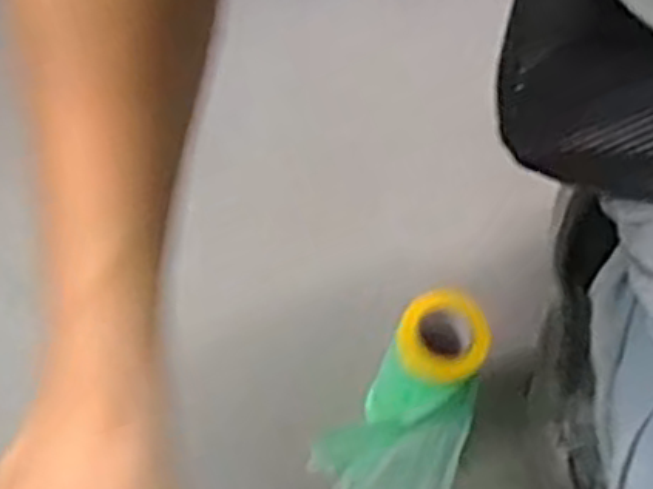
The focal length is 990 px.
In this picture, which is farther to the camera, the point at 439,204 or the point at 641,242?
the point at 439,204

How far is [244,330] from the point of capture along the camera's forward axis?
76.4 cm

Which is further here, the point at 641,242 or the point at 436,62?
the point at 436,62

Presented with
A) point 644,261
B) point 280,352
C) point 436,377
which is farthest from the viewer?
point 280,352

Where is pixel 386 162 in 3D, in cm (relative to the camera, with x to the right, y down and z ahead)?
(4.8, -6.6, 80.4)

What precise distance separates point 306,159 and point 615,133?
0.364 metres

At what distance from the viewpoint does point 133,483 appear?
342 mm

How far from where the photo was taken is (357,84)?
79.2 cm

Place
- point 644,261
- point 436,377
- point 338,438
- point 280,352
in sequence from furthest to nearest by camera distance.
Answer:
point 280,352
point 338,438
point 436,377
point 644,261

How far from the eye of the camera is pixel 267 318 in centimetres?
77.2

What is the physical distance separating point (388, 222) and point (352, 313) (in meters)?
0.080

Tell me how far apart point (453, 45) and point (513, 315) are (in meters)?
0.221

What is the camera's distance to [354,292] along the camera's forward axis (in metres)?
0.788

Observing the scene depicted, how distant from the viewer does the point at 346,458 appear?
0.658 m

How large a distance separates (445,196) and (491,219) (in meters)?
0.042

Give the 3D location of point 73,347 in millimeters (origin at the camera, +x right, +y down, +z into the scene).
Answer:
(-87, 36, 338)

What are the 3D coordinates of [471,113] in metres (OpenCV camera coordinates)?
(0.117, -0.106, 0.812)

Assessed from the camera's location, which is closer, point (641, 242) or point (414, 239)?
point (641, 242)

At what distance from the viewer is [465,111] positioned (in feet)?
2.667

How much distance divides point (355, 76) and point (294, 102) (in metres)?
0.054

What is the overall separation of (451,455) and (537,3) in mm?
271

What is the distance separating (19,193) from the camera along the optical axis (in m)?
0.798

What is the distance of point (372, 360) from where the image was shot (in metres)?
0.770
